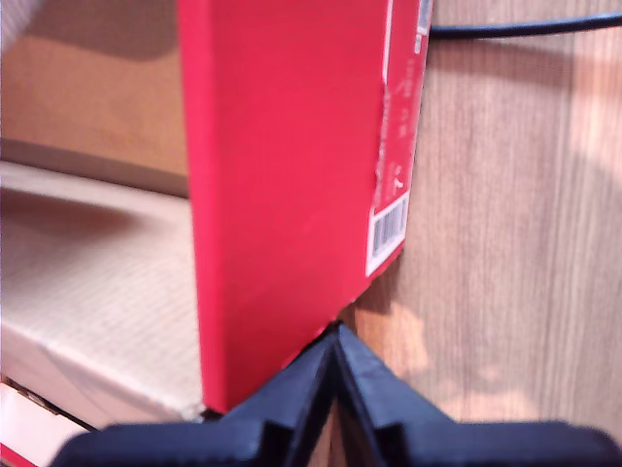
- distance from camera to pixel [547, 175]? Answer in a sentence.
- From the lens, pixel [547, 175] is about 0.150 metres away.
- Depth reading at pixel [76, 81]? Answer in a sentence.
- By my estimate, pixel [76, 81] is 0.248 metres from the camera.
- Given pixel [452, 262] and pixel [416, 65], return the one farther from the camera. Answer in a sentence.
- Out of pixel [452, 262] and pixel [416, 65], the one further from the camera is pixel [452, 262].
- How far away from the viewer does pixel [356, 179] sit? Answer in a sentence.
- The z-distance from the camera to pixel [356, 179] is 0.114 metres.
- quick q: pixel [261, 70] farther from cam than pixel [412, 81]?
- nope
